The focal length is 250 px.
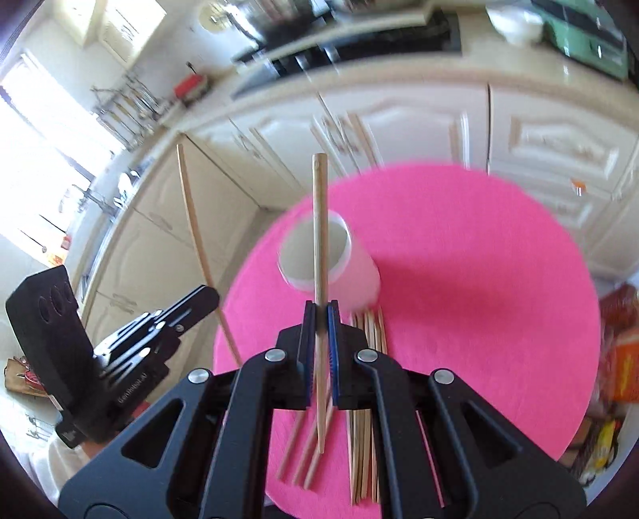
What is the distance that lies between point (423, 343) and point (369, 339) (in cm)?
6.3

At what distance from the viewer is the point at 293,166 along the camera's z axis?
3.031 ft

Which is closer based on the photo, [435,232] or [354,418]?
[354,418]

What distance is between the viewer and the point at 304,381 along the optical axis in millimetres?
70

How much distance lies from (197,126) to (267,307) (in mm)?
920

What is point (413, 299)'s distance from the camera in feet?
0.90

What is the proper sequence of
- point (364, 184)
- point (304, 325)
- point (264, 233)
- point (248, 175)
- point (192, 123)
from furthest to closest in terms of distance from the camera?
point (264, 233)
point (248, 175)
point (192, 123)
point (364, 184)
point (304, 325)

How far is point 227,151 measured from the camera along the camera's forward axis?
1.00 meters

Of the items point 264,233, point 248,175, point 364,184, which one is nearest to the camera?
point 364,184

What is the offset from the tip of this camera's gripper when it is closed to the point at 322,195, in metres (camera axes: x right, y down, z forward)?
(-0.001, -0.061, -0.014)

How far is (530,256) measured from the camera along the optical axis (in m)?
0.22

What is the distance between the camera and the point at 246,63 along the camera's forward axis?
0.65m

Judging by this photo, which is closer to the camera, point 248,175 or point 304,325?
point 304,325

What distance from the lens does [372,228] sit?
0.35 metres

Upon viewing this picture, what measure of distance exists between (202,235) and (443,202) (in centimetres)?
120.8

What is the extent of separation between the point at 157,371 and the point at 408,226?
1.053 ft

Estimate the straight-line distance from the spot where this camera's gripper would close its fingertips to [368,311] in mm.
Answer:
176

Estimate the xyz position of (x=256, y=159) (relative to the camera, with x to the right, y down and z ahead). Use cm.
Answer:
(-28.0, -37.1, 99.1)

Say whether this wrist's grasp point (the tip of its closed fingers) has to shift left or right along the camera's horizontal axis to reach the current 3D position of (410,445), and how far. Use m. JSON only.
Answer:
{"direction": "right", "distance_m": 0.020}

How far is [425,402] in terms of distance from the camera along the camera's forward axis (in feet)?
0.21

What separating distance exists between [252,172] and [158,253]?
2.010ft

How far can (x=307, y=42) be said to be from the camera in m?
0.51

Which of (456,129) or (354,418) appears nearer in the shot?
(354,418)

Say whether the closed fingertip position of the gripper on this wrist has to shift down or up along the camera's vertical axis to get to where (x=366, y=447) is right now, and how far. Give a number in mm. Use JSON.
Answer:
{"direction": "down", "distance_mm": 193}

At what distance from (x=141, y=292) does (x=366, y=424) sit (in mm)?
1176

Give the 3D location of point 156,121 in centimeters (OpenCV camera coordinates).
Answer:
(-109.6, -83.2, 121.2)

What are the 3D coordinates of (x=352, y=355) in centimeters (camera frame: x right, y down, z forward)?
(1.1, 3.9, 8.1)
